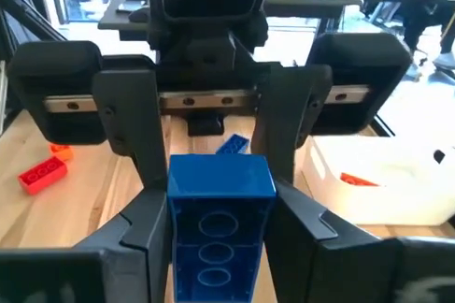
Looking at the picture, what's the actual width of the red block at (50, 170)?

The red block at (50, 170) measures 3.6 cm across.

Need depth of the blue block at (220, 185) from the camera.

The photo places the blue block at (220, 185) at a depth of 8.9 cm.

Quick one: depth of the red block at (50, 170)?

Relative to the camera, the red block at (50, 170) sits at a depth of 46.1 cm.

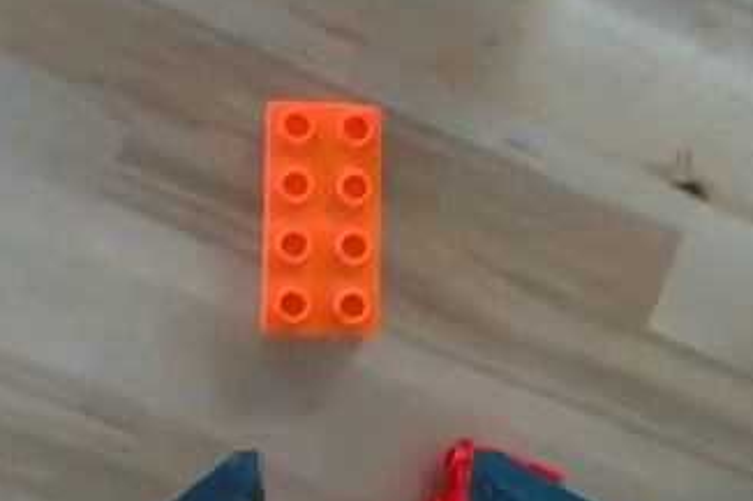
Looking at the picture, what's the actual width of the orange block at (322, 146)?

The orange block at (322, 146) measures 3.1 cm across.

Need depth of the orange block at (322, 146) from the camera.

The photo places the orange block at (322, 146) at a depth of 20.6 cm.

